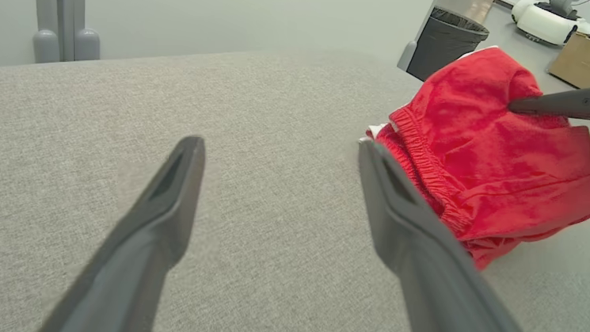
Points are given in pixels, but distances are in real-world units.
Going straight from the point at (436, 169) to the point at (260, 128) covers 160 millimeters.
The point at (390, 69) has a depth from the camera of 613 millimeters.
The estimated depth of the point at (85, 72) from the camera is 362 millimeters.
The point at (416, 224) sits 78 millimeters from the camera.
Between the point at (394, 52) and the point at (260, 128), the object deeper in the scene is the point at (394, 52).
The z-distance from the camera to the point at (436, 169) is 349 millimeters.
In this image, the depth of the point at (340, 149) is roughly 373 millimeters.
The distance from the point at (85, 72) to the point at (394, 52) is 1102 millimeters.
